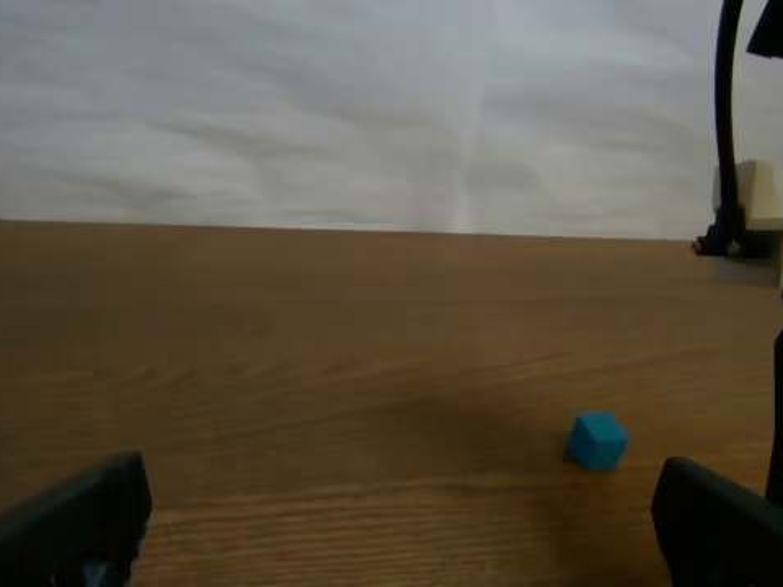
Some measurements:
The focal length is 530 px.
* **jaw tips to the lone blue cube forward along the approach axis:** 0.20 meters
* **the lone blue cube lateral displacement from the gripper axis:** right: 0.12 meters
